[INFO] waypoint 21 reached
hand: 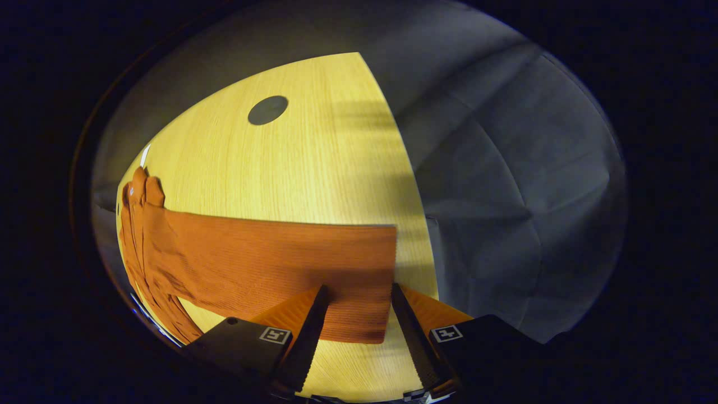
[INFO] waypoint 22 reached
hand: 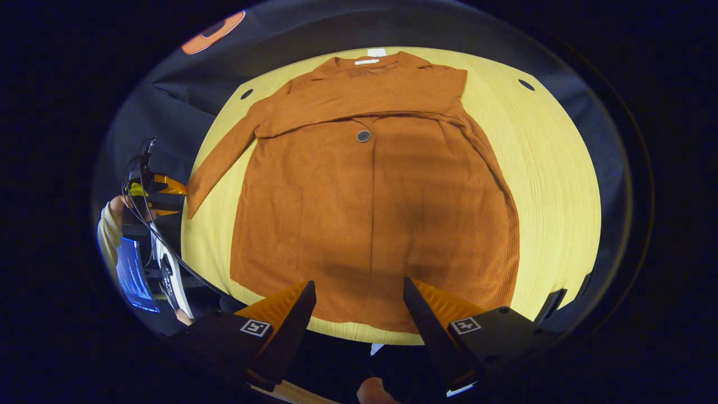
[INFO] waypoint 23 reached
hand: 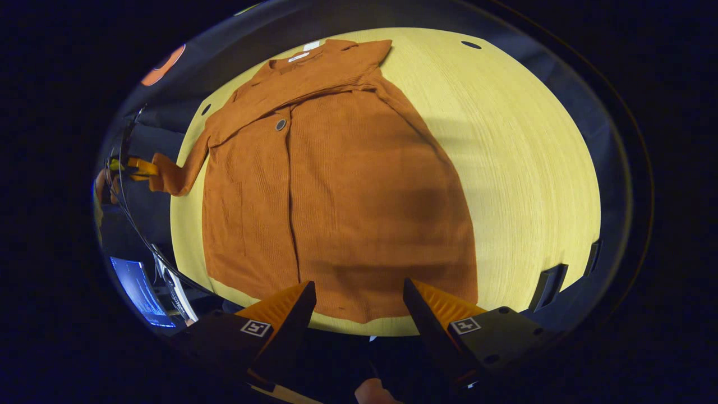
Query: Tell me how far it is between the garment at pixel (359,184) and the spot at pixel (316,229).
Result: Roughly 0.079 m in a straight line.
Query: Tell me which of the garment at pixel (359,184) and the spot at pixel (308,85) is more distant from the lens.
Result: The spot at pixel (308,85), I'd say.
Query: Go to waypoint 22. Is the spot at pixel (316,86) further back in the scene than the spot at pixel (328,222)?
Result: yes
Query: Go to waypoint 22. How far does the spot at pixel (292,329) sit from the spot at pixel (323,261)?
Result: Best guess: 0.156 m.
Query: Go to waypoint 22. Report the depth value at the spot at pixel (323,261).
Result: 0.234 m.
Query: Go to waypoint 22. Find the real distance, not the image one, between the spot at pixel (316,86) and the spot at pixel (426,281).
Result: Around 0.462 m.
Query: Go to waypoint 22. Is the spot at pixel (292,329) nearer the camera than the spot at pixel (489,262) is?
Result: yes
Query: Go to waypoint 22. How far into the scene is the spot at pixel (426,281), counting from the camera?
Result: The spot at pixel (426,281) sits about 0.199 m away.
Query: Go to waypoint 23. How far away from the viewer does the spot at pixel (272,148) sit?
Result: It's roughly 0.237 m from the lens.
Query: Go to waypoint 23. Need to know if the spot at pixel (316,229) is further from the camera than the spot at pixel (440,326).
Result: yes
